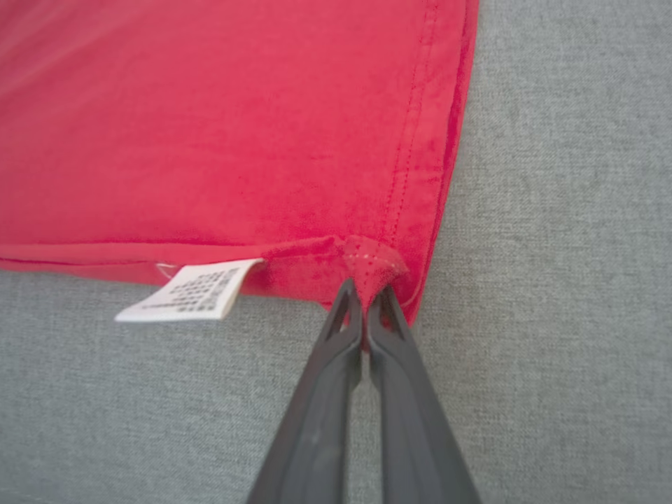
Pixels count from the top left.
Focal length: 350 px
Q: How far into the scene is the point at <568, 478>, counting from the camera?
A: approx. 3.6 inches
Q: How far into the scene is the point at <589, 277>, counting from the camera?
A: approx. 3.9 inches
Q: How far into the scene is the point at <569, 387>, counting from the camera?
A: approx. 3.7 inches
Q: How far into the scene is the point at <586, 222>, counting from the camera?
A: approx. 4.0 inches
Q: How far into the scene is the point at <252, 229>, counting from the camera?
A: approx. 5.1 inches
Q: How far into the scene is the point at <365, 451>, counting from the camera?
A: approx. 4.2 inches
